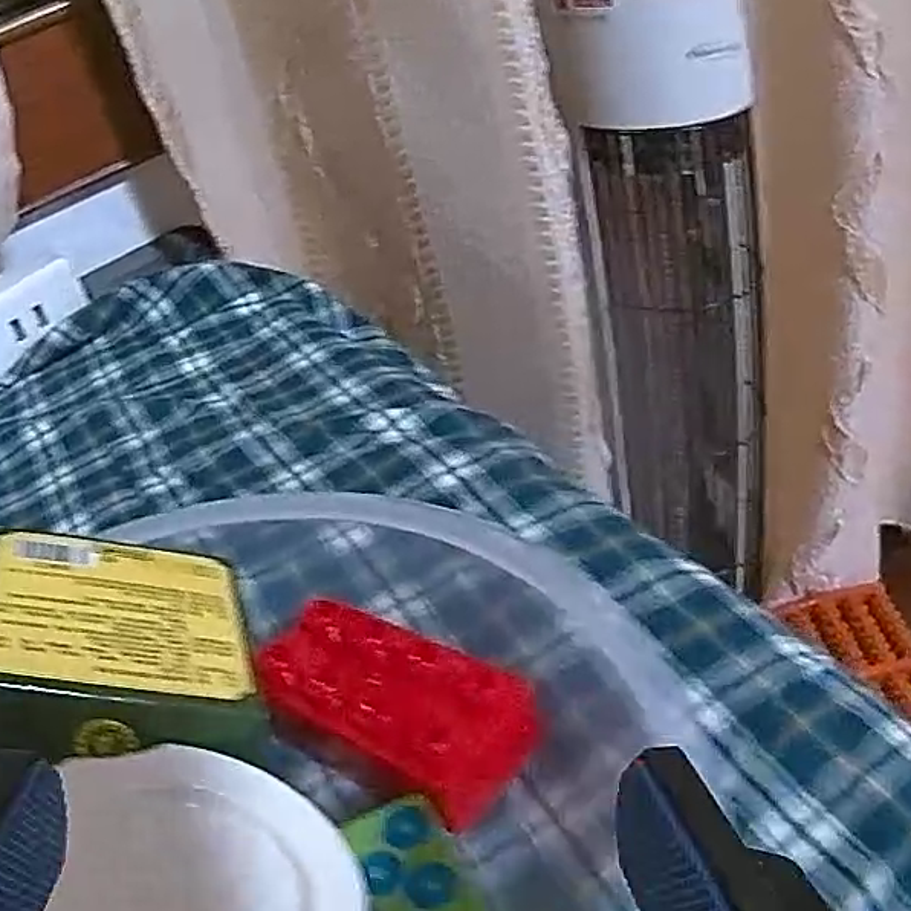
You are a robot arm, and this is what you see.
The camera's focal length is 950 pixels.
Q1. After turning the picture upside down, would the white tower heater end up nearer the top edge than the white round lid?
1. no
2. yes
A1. 1.

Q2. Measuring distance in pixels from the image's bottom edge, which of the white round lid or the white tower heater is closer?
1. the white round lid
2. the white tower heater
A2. 1.

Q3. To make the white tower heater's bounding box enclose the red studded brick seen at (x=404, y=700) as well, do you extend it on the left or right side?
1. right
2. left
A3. 2.

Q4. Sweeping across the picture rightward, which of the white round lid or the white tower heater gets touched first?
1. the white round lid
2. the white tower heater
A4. 1.

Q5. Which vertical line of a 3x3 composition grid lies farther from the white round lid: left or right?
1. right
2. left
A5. 1.

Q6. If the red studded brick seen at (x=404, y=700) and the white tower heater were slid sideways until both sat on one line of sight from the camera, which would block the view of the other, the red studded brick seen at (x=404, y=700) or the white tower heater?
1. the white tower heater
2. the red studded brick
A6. 2.

